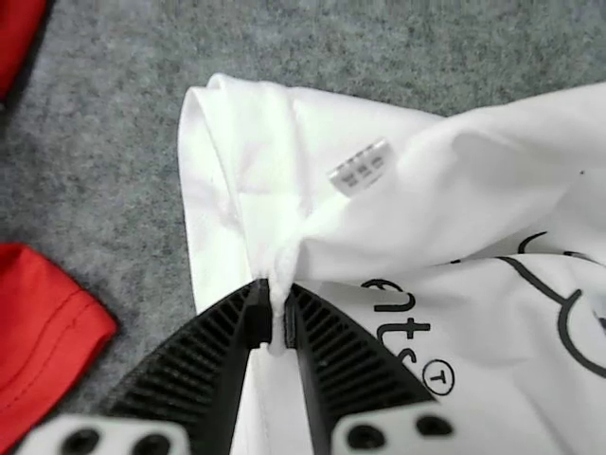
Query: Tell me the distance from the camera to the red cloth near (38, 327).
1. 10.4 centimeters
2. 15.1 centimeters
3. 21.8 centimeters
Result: 2.
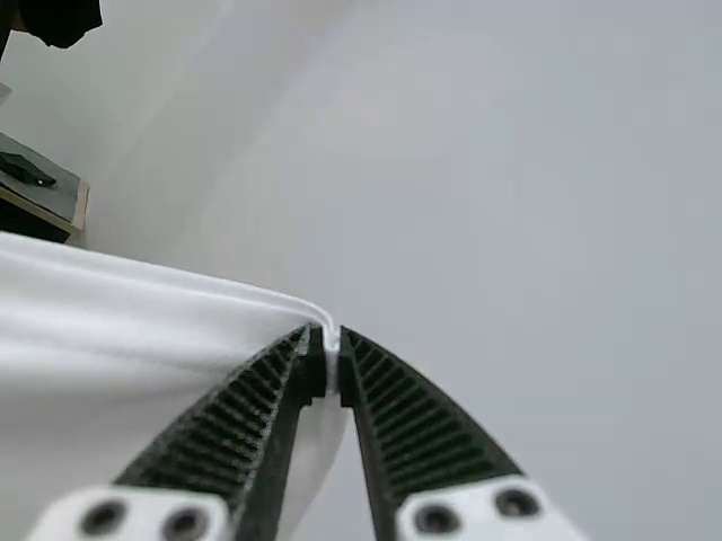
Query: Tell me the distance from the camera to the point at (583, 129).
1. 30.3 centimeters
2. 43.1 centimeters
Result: 2.
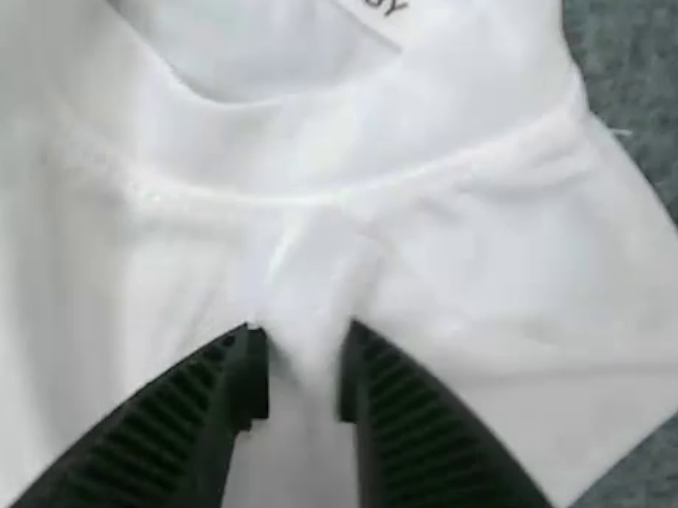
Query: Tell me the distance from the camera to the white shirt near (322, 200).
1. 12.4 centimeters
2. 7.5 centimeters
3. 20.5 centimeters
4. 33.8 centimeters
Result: 1.
